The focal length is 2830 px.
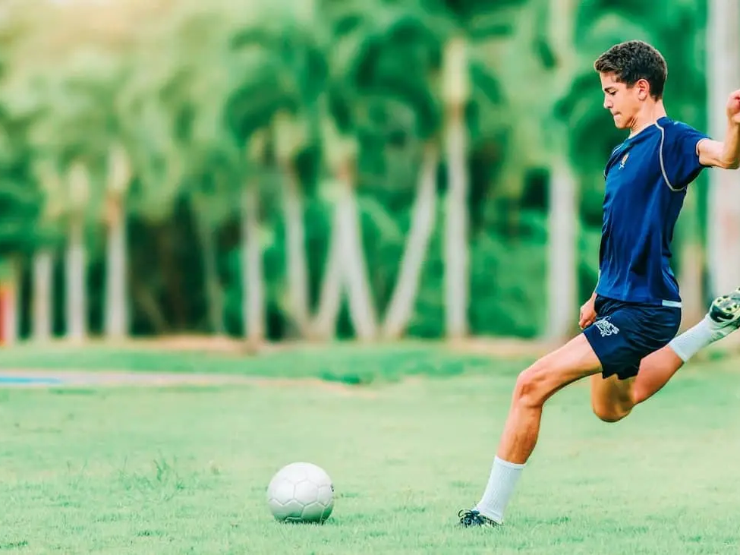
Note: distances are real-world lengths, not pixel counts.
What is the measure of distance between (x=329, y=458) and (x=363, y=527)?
641 centimetres

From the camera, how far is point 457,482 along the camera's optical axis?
18.5m

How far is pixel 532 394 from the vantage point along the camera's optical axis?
47.1 feet

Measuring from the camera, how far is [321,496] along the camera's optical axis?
1481 cm

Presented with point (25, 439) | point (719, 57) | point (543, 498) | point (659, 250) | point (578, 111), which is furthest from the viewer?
point (578, 111)

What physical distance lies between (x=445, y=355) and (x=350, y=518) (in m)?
35.2

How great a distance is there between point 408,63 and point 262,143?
7509 millimetres

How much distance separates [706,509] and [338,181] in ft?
196

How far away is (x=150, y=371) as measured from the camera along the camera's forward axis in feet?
140

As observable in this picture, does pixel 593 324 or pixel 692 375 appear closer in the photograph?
pixel 593 324

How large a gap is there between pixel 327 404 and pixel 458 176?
4169cm

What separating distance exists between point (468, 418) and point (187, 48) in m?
53.0

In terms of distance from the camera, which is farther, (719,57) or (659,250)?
(719,57)

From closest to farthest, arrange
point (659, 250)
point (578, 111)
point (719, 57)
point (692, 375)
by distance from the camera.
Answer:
point (659, 250), point (692, 375), point (719, 57), point (578, 111)

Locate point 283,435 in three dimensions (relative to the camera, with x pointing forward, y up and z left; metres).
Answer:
(24.44, -1.36, 0.75)

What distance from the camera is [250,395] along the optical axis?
1284 inches

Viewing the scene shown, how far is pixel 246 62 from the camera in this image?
233 feet

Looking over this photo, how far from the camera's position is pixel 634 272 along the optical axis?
47.3 ft

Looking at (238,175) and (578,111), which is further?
(238,175)

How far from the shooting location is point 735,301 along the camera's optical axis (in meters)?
15.2

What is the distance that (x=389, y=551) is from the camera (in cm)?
1323

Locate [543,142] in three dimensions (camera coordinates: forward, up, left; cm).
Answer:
(6485, 310, -399)

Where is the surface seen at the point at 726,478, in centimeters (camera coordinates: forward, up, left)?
(1892, -135, -239)
